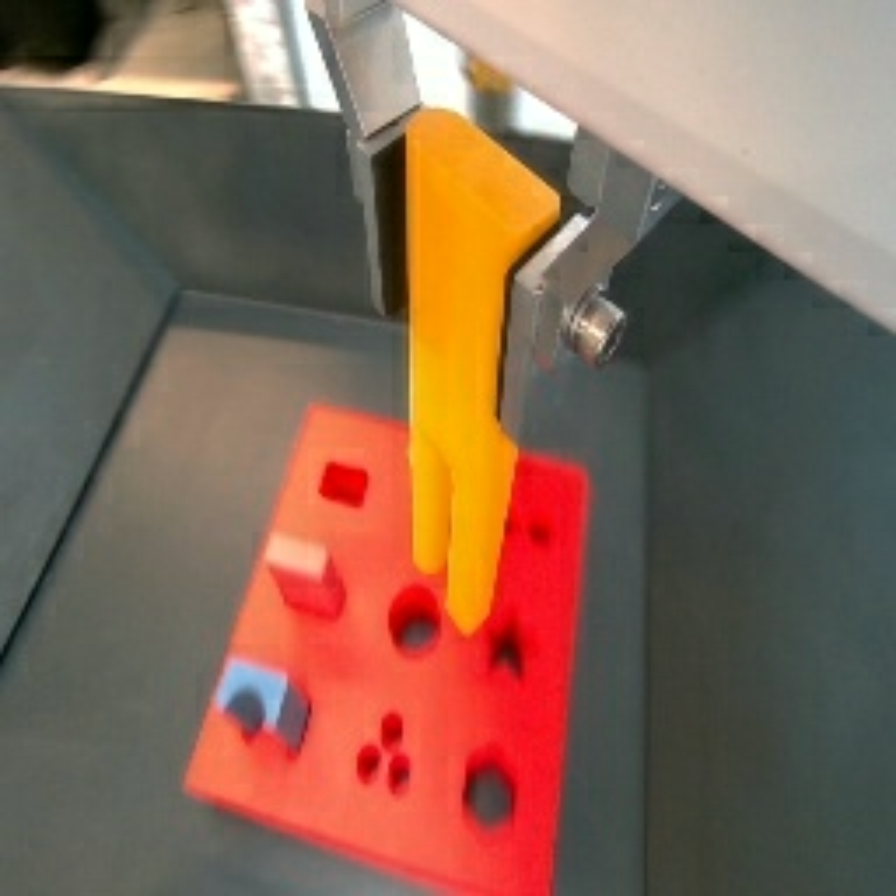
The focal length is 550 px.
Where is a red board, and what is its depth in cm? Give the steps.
Location: (404, 743)
Edges: (243, 615), (567, 691)
Span in pixels = sqrt((567 - 243)**2 + (691 - 615)**2) = 333 px
Real span ~ 22.6 cm
Depth = focal length * real span / span in pixels = 550 * 22.6 / 333 = 37.3 cm
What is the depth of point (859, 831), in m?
0.274
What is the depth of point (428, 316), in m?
0.151
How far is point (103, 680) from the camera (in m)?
0.420
